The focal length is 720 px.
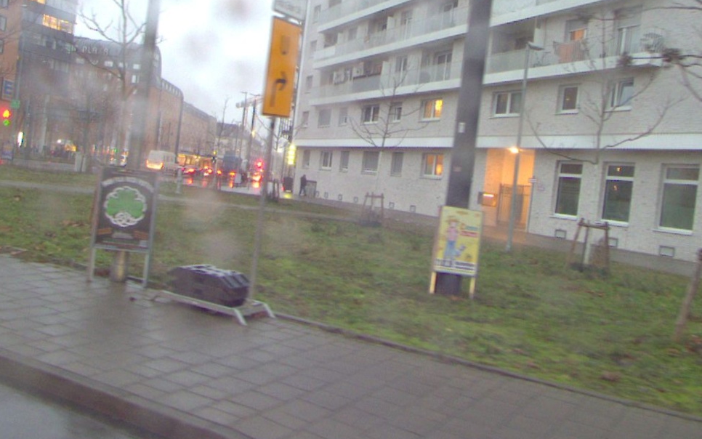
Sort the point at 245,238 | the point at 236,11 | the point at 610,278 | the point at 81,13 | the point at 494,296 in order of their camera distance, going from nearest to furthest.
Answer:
the point at 236,11 → the point at 494,296 → the point at 81,13 → the point at 245,238 → the point at 610,278

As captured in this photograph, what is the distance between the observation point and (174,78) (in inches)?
260

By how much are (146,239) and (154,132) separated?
1152 mm

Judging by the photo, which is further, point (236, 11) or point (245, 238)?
point (245, 238)

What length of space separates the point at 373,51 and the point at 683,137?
24310mm

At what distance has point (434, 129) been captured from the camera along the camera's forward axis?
4048 cm

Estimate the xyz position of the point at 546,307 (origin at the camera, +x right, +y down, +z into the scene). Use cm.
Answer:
(274, 119, 1031)

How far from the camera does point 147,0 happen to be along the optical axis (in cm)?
779

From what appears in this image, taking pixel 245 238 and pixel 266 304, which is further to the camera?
pixel 245 238

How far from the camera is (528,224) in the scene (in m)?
33.5

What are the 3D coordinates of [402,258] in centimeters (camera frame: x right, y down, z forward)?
(102, 74, 1437)

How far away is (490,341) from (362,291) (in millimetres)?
2267

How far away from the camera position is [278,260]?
38.6 feet

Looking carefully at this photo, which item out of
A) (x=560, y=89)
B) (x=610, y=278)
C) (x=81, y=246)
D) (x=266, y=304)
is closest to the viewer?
(x=266, y=304)

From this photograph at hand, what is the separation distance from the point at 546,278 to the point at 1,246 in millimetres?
9653

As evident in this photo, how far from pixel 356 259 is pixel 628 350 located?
245 inches

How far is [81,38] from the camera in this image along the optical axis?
38.1 ft

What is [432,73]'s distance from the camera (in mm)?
39964

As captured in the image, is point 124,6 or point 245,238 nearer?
point 124,6

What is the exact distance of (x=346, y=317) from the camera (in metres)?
7.85

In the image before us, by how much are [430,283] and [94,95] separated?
116 feet

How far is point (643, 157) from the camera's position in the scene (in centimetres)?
2819

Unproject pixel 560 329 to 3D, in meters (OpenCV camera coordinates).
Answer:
(2.52, 1.28, 8.87)
